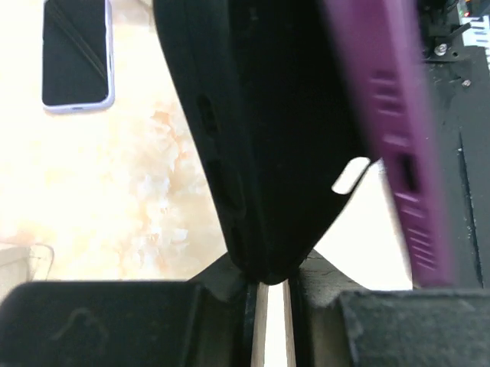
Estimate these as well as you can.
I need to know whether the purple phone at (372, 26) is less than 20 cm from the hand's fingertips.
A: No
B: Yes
B: Yes
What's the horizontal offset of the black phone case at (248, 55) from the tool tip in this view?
Left 0.4 cm.
